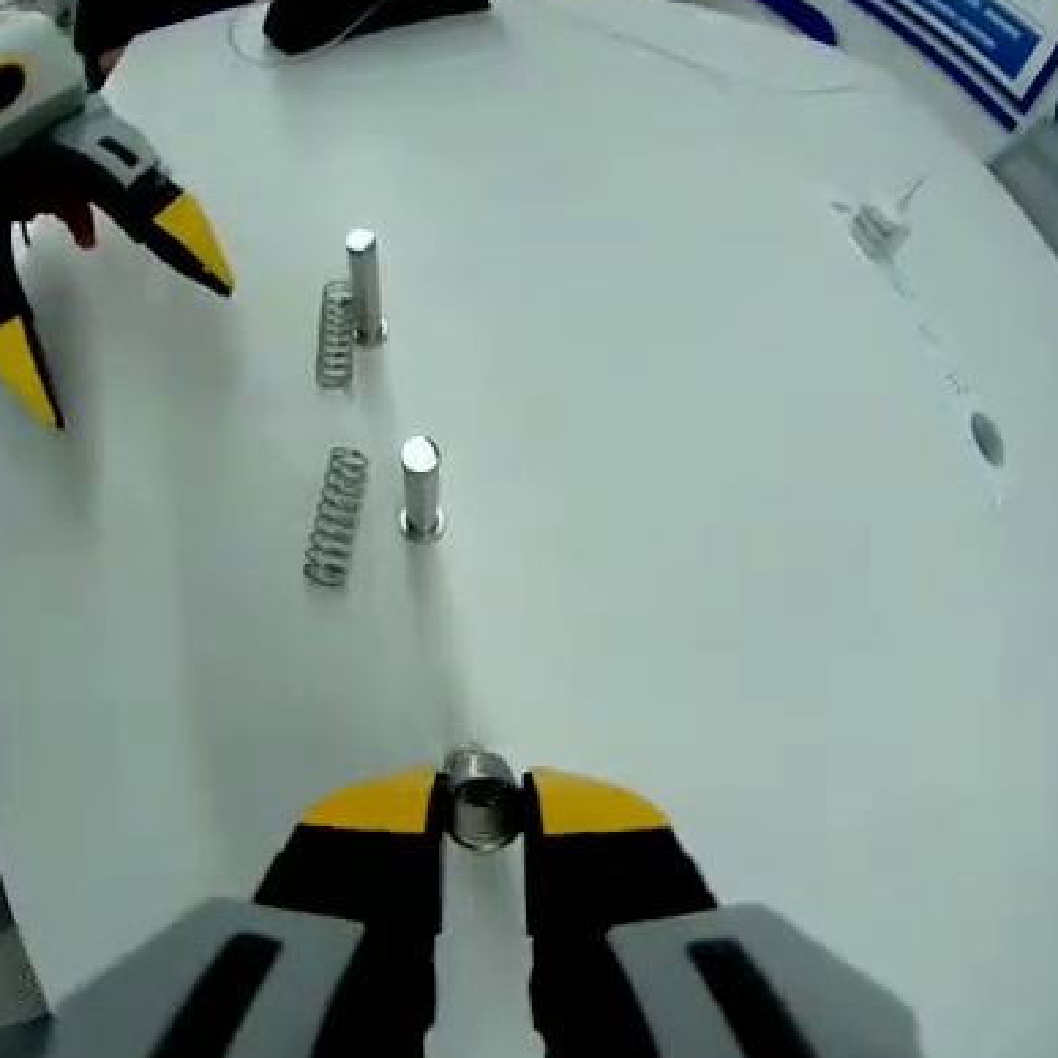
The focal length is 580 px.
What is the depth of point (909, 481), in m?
0.257
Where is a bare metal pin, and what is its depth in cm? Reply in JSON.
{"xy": [418, 456], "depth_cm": 16.7}
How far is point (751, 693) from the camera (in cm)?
20.6
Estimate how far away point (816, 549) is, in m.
0.234
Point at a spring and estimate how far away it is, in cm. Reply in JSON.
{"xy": [347, 467], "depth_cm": 22.3}
